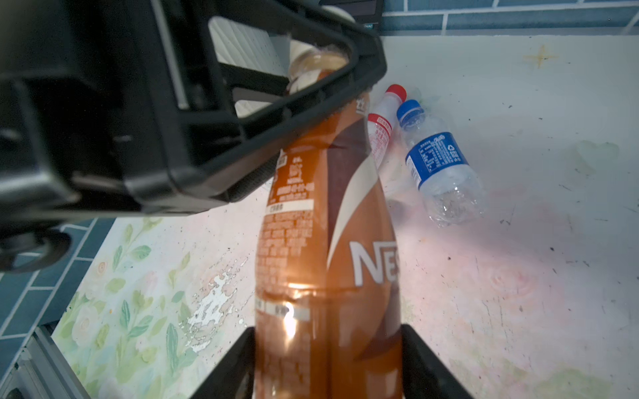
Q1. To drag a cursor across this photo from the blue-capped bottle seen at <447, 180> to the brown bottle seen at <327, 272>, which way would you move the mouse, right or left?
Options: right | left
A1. left

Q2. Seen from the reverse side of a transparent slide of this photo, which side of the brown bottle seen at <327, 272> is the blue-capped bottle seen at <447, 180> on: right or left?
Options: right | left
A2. left

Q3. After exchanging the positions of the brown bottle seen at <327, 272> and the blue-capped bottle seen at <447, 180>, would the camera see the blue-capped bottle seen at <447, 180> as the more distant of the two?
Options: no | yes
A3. no

